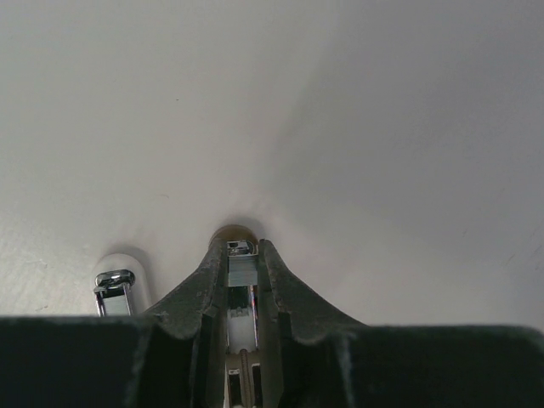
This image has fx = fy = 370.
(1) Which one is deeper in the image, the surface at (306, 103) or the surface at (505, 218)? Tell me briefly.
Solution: The surface at (505, 218) is deeper.
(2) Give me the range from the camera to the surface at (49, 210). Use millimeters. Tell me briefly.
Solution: Approximately 173 mm.
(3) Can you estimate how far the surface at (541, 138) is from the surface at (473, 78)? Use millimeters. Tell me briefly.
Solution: About 54 mm apart.
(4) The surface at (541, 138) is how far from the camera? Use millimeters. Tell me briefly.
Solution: I'd say 210 mm.
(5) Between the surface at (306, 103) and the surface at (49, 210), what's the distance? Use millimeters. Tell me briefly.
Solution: approx 138 mm
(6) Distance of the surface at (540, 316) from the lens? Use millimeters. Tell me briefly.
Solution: That's 235 mm.
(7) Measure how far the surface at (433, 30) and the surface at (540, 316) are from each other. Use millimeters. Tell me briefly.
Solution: Somewhere around 184 mm.
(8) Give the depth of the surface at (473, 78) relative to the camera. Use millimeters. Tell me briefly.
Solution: Estimated at 196 mm.
